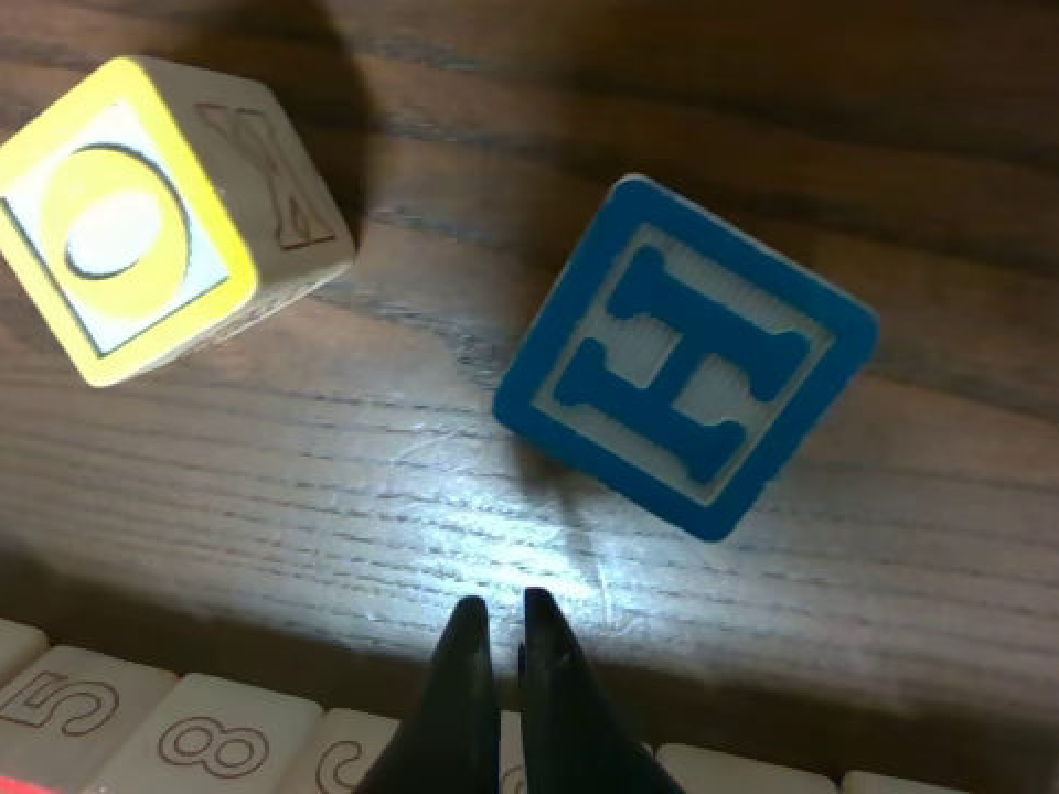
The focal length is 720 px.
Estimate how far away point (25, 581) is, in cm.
14.3
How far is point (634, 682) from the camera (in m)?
0.121
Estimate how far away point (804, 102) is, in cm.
9.1
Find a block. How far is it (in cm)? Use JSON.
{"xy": [155, 206], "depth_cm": 8.1}
